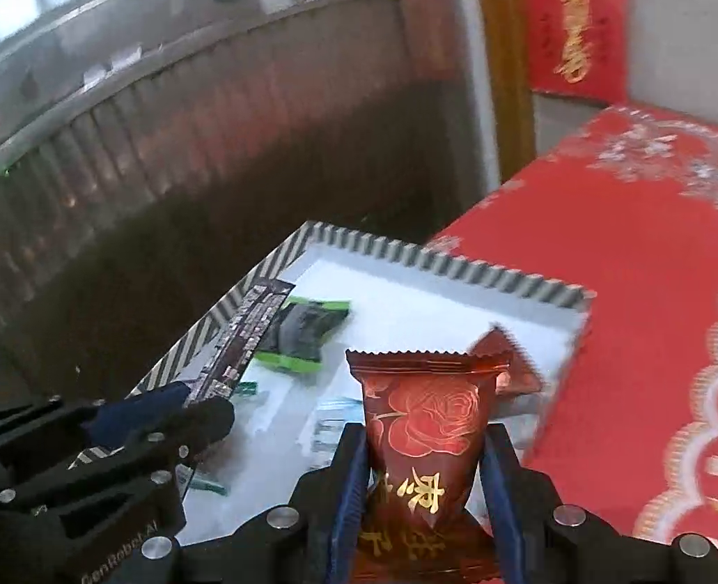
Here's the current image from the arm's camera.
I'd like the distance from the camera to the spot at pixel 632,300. Looks like 24.6 centimetres.
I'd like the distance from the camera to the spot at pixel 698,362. Looks like 19.6 centimetres.
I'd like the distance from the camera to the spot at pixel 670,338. Looks like 21.4 centimetres.
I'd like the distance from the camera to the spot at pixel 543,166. Looks like 40.1 centimetres.
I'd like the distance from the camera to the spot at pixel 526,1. Looks like 54.0 centimetres.
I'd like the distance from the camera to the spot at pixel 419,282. Looks like 29.4 centimetres.
